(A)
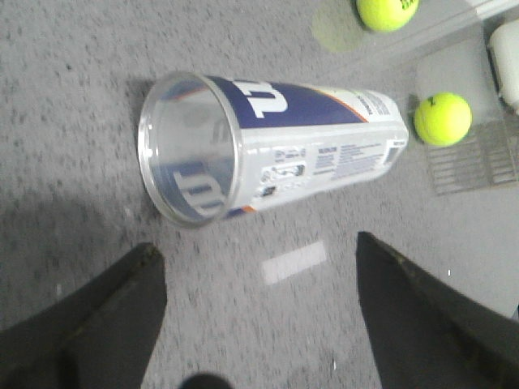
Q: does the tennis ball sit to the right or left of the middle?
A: right
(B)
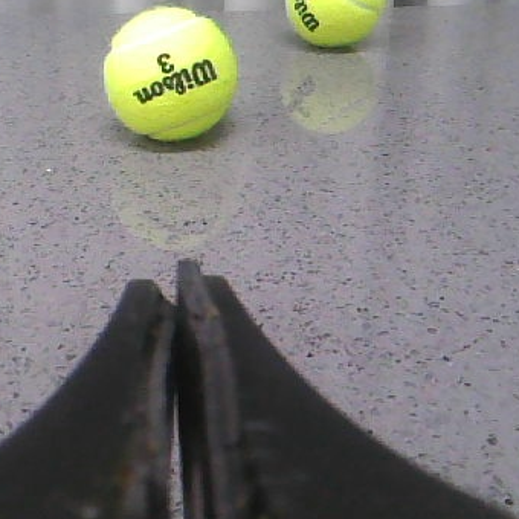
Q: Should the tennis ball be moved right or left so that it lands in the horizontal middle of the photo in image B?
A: right
